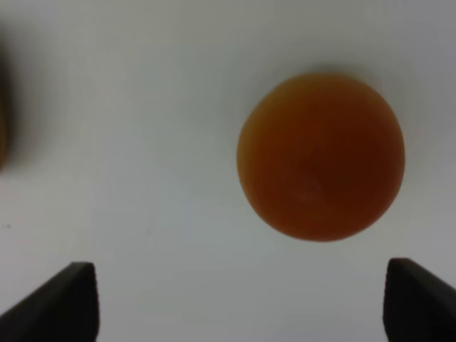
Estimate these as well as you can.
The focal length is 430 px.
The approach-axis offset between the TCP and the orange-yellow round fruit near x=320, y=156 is 0.054 meters.
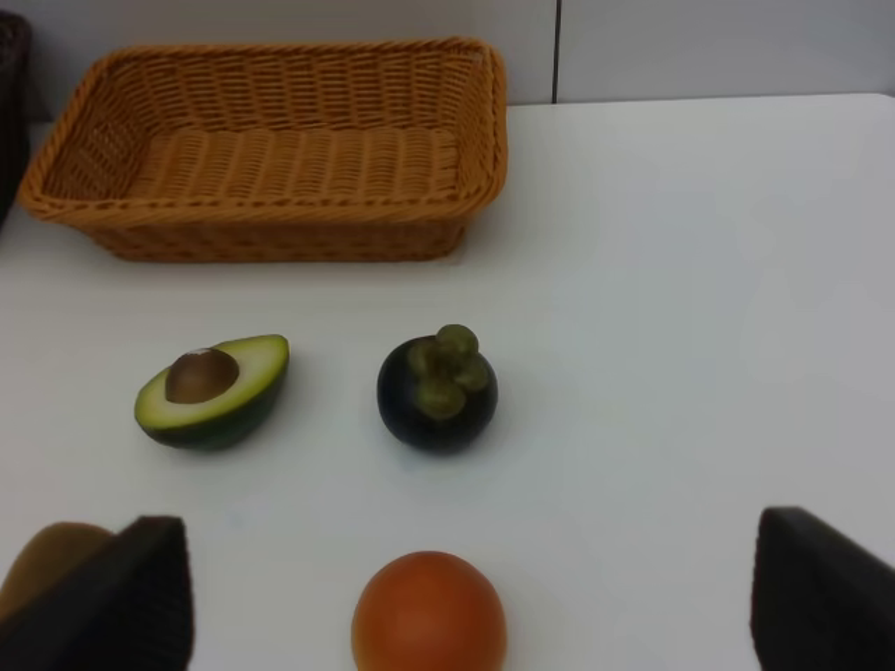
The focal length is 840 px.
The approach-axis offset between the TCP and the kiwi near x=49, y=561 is 0.202 meters.
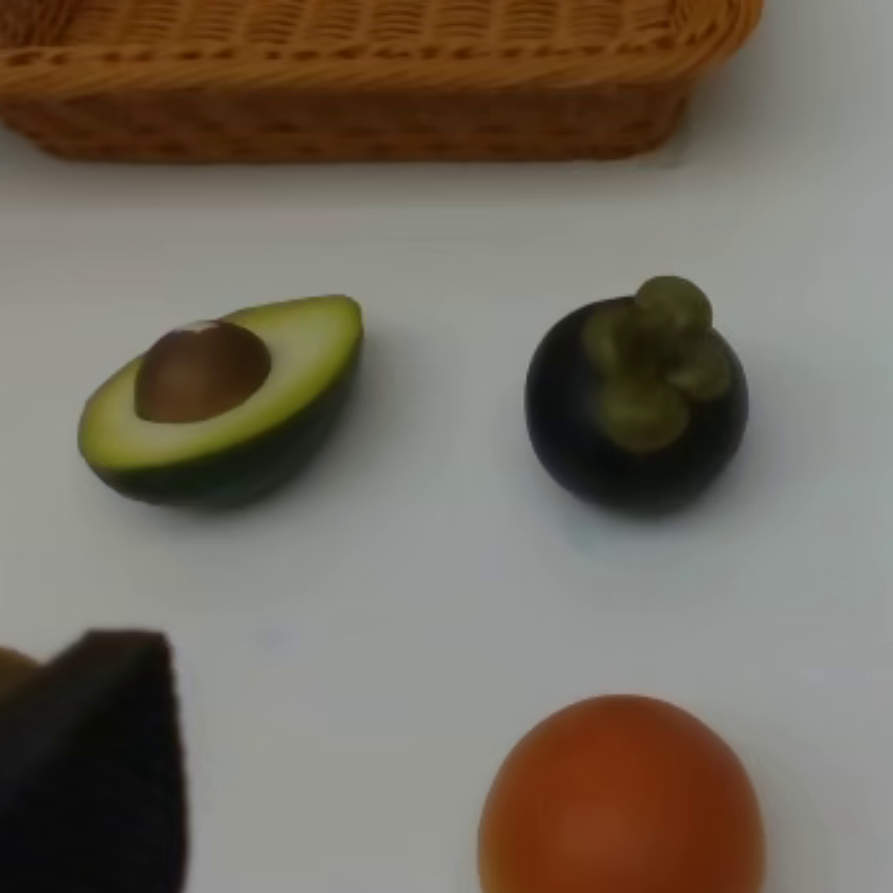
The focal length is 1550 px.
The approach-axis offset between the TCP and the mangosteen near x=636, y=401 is 0.272 meters.
